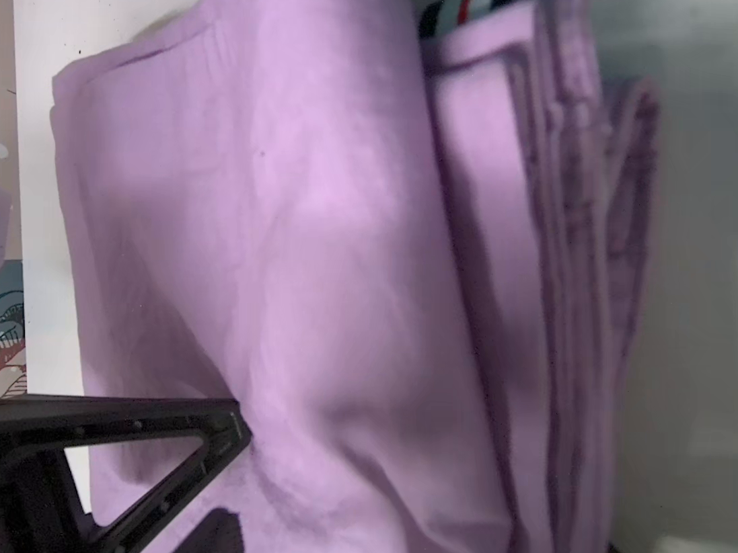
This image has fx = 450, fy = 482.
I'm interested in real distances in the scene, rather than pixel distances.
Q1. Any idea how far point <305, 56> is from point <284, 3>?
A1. 1.0 centimetres.

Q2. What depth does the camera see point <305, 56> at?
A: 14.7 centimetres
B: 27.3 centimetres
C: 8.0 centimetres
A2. C

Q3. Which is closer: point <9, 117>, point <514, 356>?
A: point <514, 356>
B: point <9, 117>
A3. A

